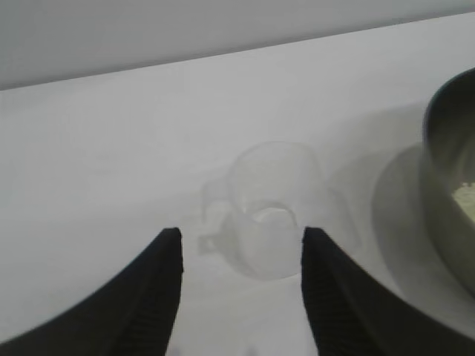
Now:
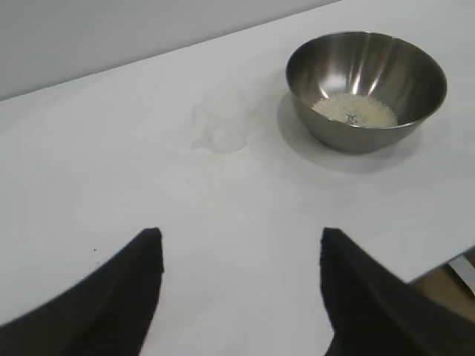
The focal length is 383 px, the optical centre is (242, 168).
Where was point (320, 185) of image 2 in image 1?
out of view
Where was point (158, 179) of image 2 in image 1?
hidden
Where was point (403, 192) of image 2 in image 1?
out of view
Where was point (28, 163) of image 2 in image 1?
out of view
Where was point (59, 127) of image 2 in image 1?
out of view
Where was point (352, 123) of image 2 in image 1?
out of view
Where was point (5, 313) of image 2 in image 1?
out of view
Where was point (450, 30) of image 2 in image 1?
out of view
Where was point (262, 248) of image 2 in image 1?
out of view
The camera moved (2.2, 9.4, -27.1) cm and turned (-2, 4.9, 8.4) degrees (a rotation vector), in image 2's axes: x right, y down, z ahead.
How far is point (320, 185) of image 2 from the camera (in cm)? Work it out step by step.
Match in image 1: out of view, so can't triangulate
Depth ≈ 50.6 cm
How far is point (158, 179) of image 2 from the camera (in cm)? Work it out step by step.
Match in image 1: hidden, so can't triangulate
Depth ≈ 52.0 cm
